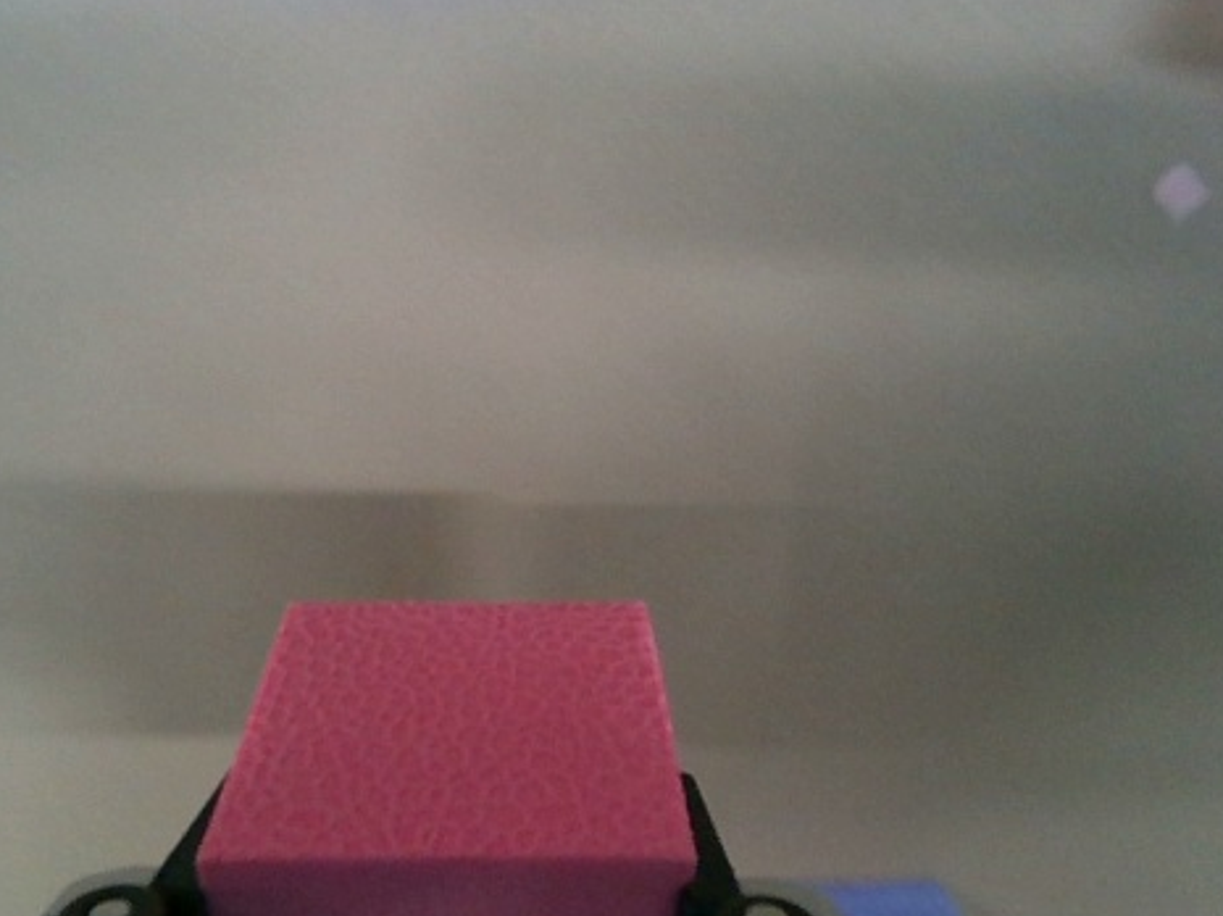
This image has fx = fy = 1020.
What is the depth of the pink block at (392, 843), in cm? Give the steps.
Actual size ≈ 5.7 cm
Edge pixels: (203, 843), (690, 843)
Apparent size = 690 - 203 = 487 px
Distance from the camera = focal length * actual size / apparent size = 1020 * 5.7 / 487 = 11.9 cm
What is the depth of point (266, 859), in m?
0.12
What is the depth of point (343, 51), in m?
0.19
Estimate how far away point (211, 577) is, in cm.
23.5
